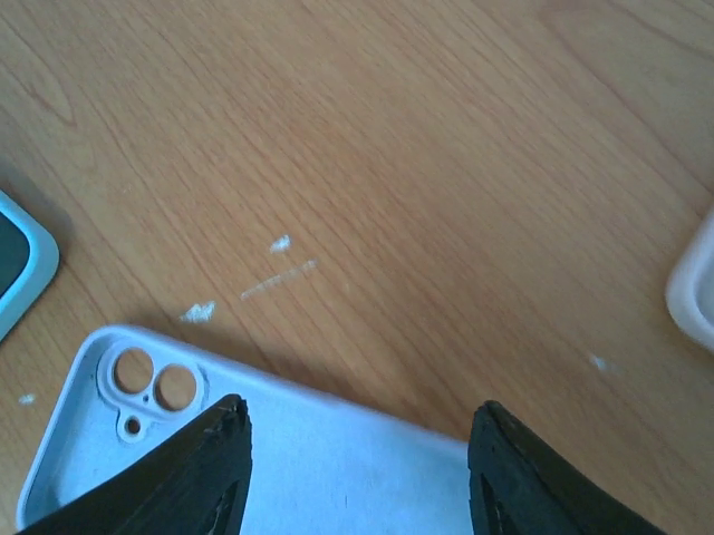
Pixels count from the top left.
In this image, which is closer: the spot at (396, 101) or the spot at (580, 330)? The nearer one is the spot at (580, 330).
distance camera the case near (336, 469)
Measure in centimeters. 14.2 centimetres or so.
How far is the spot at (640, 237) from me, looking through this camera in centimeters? The depth is 14.5 centimetres.
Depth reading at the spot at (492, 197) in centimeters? Around 15.3 centimetres.
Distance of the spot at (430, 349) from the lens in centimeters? Maybe 14.6 centimetres.
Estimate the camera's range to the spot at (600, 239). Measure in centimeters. I'd say 14.7 centimetres.
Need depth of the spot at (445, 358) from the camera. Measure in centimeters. About 14.5 centimetres from the camera.
